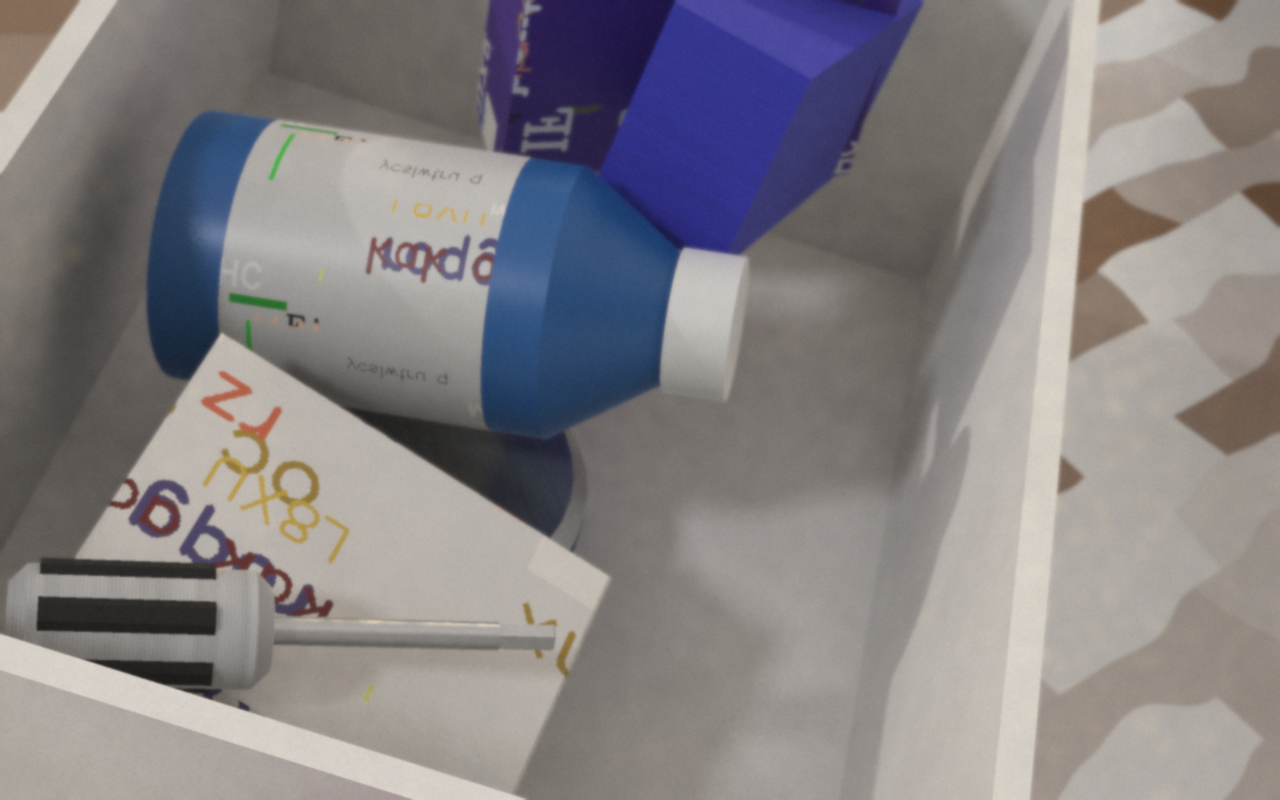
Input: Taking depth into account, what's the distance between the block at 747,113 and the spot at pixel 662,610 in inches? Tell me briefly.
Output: Roughly 4.8 inches in a straight line.
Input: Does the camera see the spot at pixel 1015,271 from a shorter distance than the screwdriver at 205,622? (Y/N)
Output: N
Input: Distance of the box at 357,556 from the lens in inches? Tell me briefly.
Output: About 16.6 inches from the camera.
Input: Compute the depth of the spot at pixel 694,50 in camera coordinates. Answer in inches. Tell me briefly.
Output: Approximately 18.2 inches.
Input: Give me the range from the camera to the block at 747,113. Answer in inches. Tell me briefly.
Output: About 18.2 inches.
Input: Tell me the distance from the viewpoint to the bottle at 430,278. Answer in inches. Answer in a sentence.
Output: I'd say 17.4 inches.
